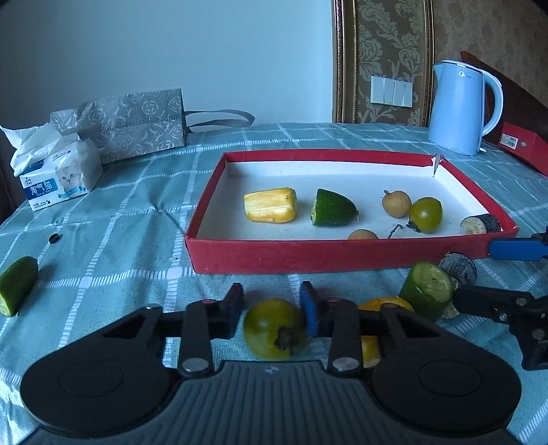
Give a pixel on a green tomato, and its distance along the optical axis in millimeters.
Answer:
(274,329), 112 millimeters

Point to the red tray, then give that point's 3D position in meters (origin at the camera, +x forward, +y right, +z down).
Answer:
(308,258), at (0.174, 0.026, 0.021)

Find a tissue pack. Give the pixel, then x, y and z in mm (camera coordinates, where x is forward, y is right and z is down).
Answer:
[58,171], at (280, -320, -85)

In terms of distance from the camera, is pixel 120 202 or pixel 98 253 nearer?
pixel 98 253

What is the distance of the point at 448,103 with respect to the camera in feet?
1.501

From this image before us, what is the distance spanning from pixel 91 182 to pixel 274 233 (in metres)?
0.319

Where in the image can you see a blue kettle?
[461,106]

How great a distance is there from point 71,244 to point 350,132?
1.860 ft

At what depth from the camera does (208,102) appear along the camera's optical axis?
67.3 cm

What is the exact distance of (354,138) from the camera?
0.503 meters

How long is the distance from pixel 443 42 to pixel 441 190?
2.872 feet

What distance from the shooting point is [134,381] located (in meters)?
0.049

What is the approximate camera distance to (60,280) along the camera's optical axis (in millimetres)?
177

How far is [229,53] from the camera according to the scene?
60.3 centimetres

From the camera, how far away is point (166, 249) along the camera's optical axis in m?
0.214

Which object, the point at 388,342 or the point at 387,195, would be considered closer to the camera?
the point at 388,342

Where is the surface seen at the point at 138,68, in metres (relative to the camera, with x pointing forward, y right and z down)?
(0.566, -0.388, -0.464)

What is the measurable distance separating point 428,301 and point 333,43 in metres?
0.731

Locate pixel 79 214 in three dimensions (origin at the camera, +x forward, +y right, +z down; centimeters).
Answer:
(26.7, -25.0, -1.8)

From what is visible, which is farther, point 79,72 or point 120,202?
point 79,72

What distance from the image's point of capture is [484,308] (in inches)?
4.10
